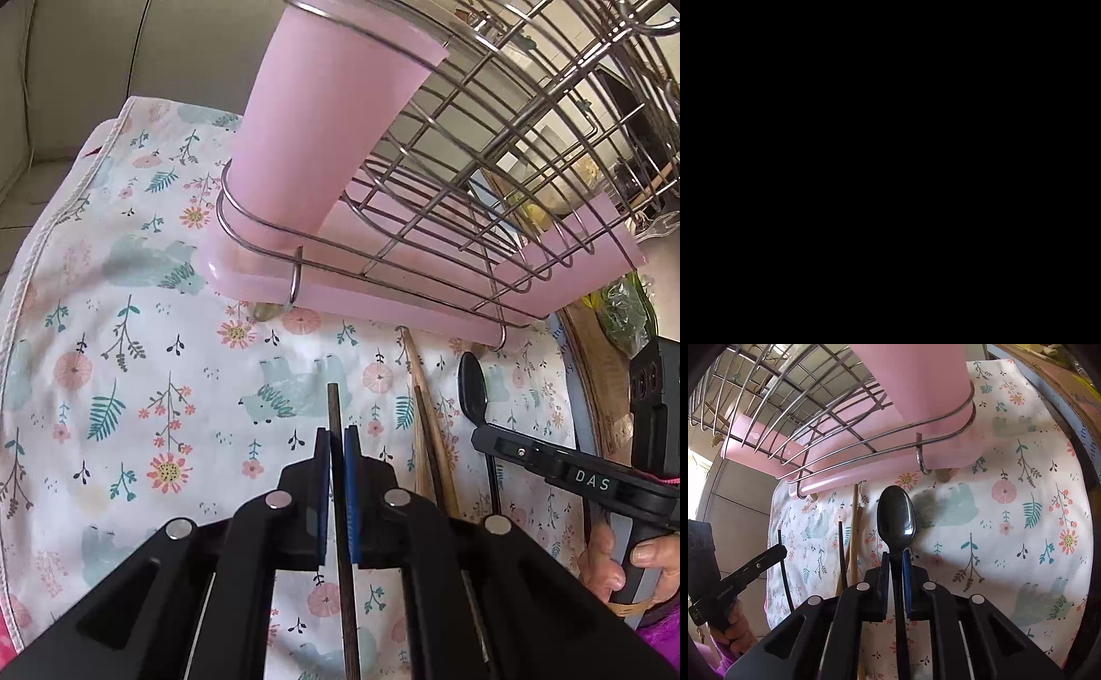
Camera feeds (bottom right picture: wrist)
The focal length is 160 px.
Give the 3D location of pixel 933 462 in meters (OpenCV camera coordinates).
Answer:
(0.028, -0.038, 0.112)

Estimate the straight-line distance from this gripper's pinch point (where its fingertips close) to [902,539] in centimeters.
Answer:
1.7

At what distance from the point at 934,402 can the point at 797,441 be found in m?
0.361

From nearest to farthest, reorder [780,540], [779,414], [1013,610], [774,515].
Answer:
1. [1013,610]
2. [780,540]
3. [774,515]
4. [779,414]

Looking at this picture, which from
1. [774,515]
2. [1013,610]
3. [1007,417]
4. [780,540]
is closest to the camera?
[1013,610]

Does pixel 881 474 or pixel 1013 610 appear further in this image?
pixel 881 474

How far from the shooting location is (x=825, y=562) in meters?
0.178

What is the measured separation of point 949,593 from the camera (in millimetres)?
74

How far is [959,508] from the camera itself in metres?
0.123

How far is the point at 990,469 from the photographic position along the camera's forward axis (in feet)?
0.382

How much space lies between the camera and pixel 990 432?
0.120 meters

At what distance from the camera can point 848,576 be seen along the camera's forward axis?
0.503 ft

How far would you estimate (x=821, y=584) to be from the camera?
17.4cm

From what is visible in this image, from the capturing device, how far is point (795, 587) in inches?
7.68

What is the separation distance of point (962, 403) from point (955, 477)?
0.229 ft

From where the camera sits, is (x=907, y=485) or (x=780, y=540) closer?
(x=907, y=485)

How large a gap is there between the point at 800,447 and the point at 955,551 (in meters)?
0.235

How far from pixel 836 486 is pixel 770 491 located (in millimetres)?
877

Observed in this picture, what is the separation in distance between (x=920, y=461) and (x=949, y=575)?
9.0 cm

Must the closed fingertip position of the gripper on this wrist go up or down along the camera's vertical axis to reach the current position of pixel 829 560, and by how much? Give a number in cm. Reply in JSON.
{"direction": "down", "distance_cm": 2.0}

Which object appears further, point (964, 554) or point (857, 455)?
point (857, 455)

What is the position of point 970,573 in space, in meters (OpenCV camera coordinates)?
(0.058, 0.046, 0.106)

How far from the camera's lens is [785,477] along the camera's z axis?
0.186 meters

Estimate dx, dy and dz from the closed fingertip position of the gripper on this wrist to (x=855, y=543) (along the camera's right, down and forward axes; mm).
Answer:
(-41, -8, 26)

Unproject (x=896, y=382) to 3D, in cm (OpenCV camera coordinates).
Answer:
(0.1, -7.0, 6.3)

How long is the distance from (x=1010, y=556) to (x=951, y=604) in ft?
0.217

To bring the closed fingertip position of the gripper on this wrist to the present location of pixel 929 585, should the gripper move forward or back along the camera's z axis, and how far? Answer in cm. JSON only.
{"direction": "back", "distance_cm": 4.8}
